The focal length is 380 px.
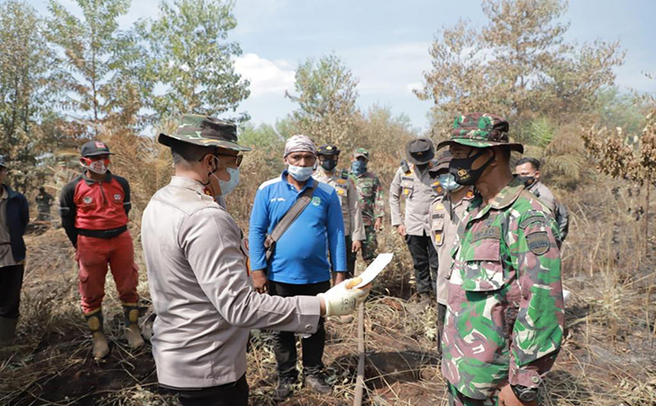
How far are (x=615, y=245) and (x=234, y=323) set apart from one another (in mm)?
8269

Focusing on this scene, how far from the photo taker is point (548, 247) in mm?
1603

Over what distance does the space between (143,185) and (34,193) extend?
8.08m

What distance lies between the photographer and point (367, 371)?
3.73m

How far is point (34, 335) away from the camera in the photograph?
4.39 meters

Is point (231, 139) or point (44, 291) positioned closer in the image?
point (231, 139)

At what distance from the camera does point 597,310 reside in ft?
15.6

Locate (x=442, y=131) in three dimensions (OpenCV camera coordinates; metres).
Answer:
(4.57, -2.85, 15.20)

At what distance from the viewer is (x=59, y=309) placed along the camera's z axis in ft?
16.0

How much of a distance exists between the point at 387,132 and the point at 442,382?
20768 mm

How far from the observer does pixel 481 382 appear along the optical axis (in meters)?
1.83

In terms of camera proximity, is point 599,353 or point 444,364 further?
point 599,353

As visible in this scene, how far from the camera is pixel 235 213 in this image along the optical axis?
10.2 m

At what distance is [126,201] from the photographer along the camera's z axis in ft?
14.4

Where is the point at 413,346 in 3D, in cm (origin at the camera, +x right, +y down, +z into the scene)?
(95, 159, 425)

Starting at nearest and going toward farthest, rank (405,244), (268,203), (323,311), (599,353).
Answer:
(323,311), (268,203), (599,353), (405,244)

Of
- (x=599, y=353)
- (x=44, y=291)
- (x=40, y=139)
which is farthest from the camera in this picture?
(x=40, y=139)

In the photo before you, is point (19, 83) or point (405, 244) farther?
point (19, 83)

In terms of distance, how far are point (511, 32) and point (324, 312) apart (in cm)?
2202

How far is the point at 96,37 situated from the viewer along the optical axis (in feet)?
49.0

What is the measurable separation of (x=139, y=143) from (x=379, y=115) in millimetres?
17657

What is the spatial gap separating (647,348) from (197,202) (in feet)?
15.5

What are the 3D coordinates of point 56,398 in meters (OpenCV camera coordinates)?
(-2.43, 1.74, 3.42)
